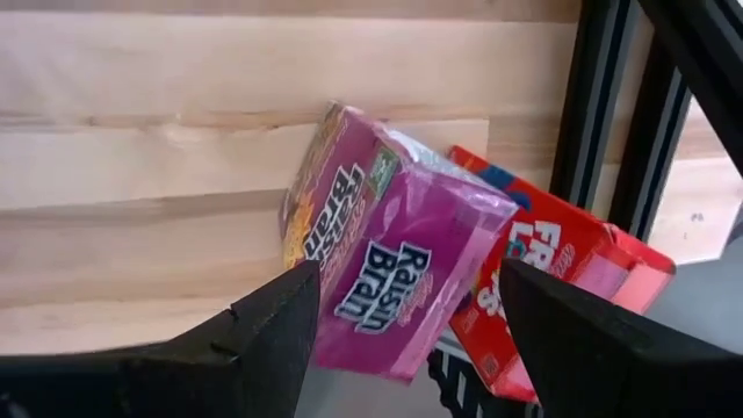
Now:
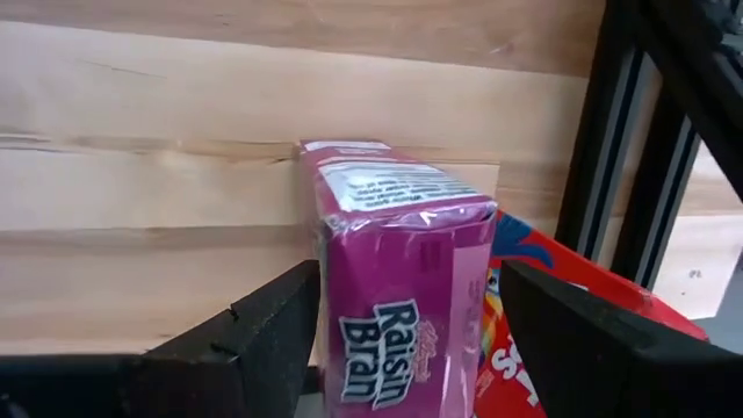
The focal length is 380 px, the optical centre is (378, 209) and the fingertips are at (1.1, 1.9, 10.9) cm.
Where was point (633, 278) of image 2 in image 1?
[629, 222]
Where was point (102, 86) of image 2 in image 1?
[100, 67]
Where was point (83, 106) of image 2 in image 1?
[83, 87]
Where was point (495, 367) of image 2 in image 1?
[480, 305]
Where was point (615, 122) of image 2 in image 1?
[604, 69]
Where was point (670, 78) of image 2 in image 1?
[662, 28]
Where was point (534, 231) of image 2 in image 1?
[519, 180]
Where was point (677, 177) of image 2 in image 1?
[670, 125]
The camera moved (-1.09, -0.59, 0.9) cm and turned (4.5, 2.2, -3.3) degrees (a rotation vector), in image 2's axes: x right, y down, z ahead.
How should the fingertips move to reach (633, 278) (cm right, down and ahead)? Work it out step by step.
Match in image 1: (629, 222)
Lens distortion: small
Corrected for the turn = (629, 222) rotated by (-4.5, -2.2, 3.3) degrees = (608, 265)
Parallax in x = 608 − 633 = -25 px
Pixels from centre = 608 − 378 = 230 px
Depth = (focal length × move right − pixels from centre × move ahead) / parallax = (380 × (-1.09) − 230 × 0.9) / (-25) = (-414.2 − 207) / (-25) = -621.2 / (-25) = 24.8 cm
Right of the camera ≈ 16.9 cm
Down from the camera ≈ 4.6 cm
Offset = (right, down, depth) − fingertips = (16.9, 4.6, 24.8) − (1.1, 1.9, 10.9) = (15.8, 2.7, 13.9) cm
Between the fingers? no
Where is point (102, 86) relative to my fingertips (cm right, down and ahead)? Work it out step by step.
Match in image 1: (100, 67)
Lens distortion: small
Corrected for the turn = (100, 67) rotated by (-4.5, -2.2, 3.3) degrees = (93, 81)
Parallax in x = 93 − 102 = -9 px, too small to triangulate
Depth by eye ≈ 15.9 cm
Right of the camera ≈ -11.7 cm
Down from the camera ≈ -5.2 cm
Offset = (right, down, depth) − fingertips = (-11.7, -5.2, 15.9) − (1.1, 1.9, 10.9) = (-12.8, -7.1, 5.0) cm
Between the fingers? no
